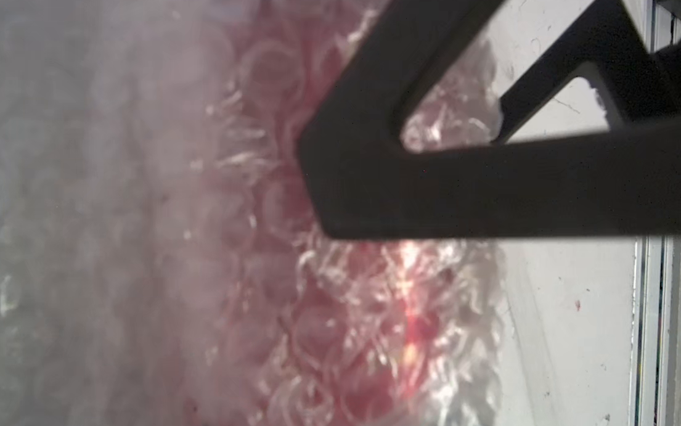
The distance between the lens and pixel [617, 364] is 23 centimeters.
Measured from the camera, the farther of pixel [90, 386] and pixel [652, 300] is pixel [652, 300].
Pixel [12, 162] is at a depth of 8 centimeters.
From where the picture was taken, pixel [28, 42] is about 8 centimeters away.
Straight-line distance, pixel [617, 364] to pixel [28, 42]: 29 centimeters.
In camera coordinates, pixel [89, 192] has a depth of 9 centimeters.
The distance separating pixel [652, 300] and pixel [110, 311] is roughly 30 centimeters.
